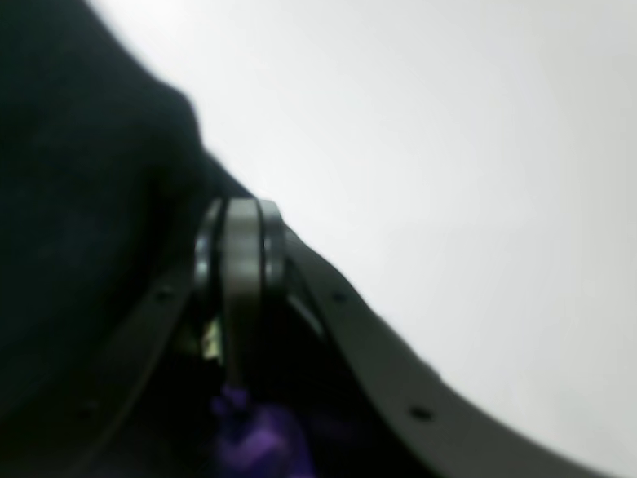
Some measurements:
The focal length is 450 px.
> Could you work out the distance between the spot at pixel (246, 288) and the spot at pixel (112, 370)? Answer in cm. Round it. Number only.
4
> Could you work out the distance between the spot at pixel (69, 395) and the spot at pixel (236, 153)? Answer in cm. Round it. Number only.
9
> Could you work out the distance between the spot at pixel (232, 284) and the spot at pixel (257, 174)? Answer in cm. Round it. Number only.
5
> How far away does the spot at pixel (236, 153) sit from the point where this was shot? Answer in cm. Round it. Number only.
14
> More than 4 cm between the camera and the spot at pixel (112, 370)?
Yes
